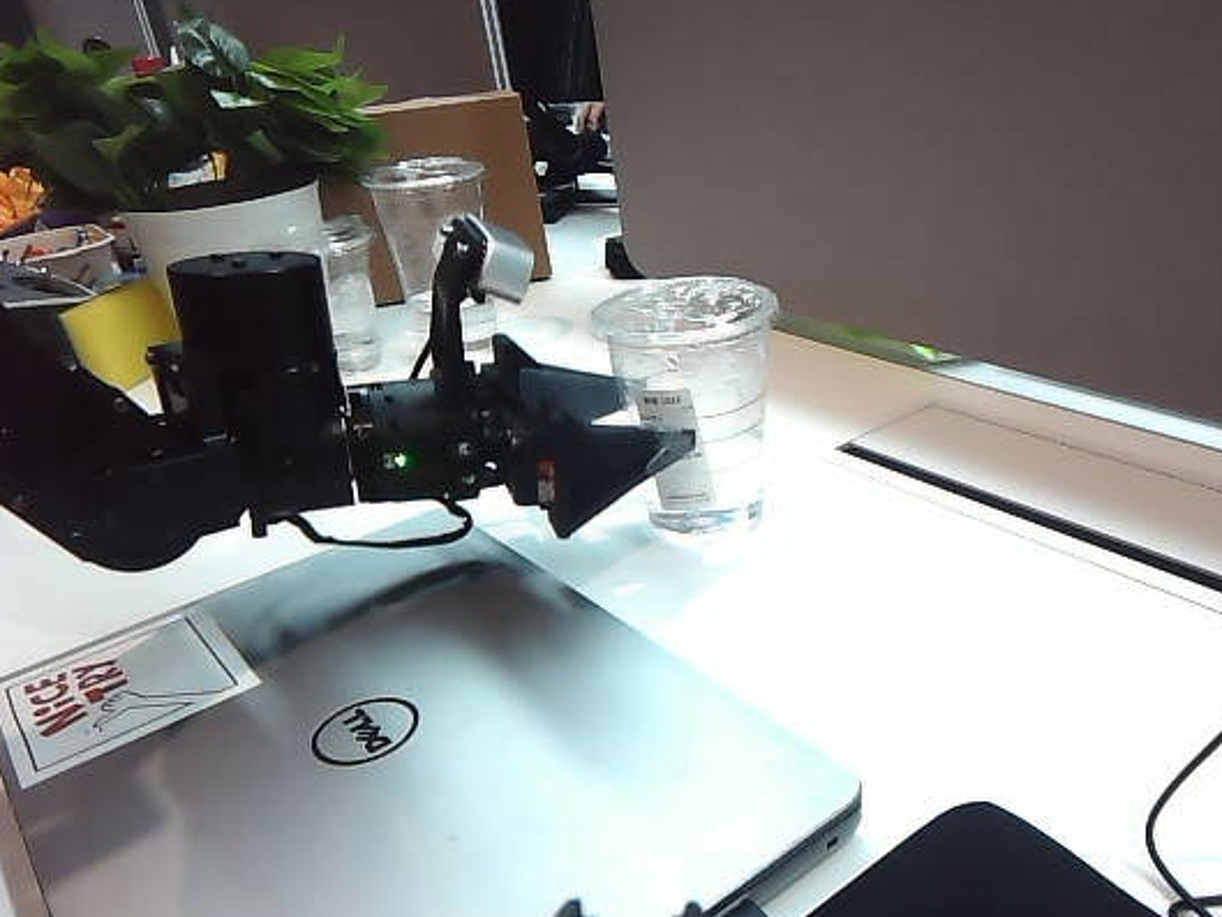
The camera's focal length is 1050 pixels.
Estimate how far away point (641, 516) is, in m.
0.60
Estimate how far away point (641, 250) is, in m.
1.00
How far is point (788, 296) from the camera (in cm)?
85.2
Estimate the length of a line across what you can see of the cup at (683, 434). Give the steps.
True span ≈ 13.4 cm
Opposite edges: (683, 278), (683, 532)
Span in the image = 532 - 278 = 254 px
